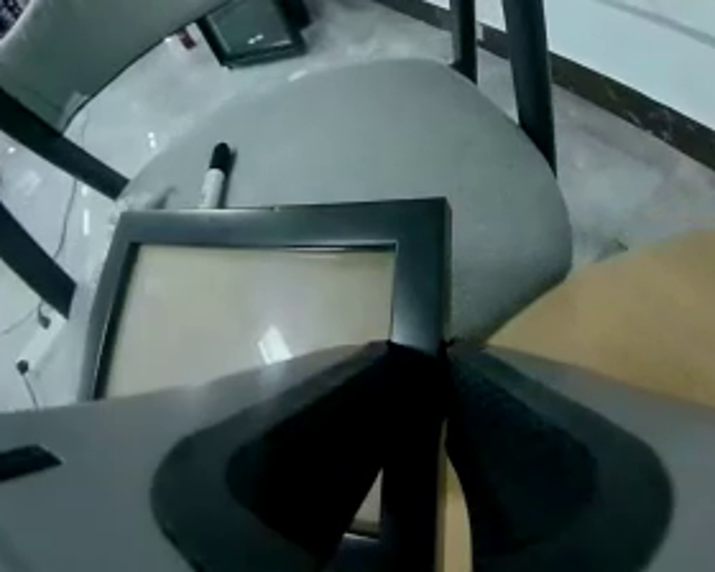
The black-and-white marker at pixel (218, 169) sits 34.0 centimetres from the camera.
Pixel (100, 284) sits 17.0 centimetres from the camera.
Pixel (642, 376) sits 16.3 centimetres from the camera.
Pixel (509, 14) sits 19.4 centimetres from the camera.
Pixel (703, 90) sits 45.7 centimetres from the camera.
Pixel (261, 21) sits 114.3 centimetres from the camera.
